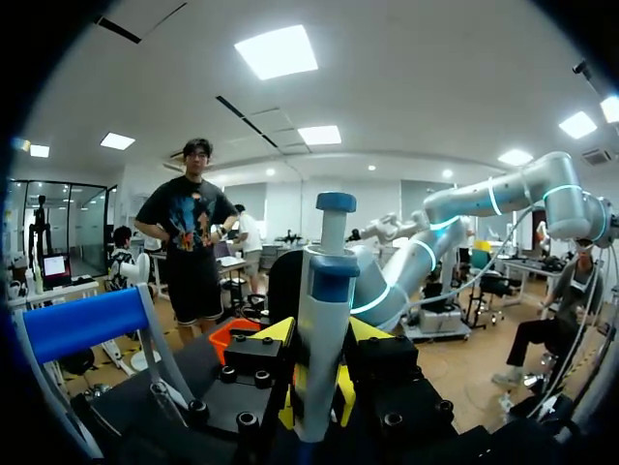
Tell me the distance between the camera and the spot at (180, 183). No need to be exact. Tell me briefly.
Estimated at 0.9 metres.

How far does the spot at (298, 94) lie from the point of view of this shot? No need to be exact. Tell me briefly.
About 1.9 metres from the camera.

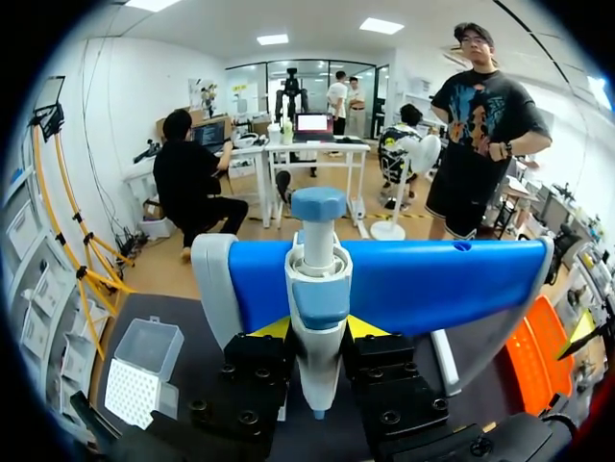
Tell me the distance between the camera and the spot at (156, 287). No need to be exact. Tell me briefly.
Estimated at 1.2 metres.

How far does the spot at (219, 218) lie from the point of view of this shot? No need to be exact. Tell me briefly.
About 1.4 metres from the camera.

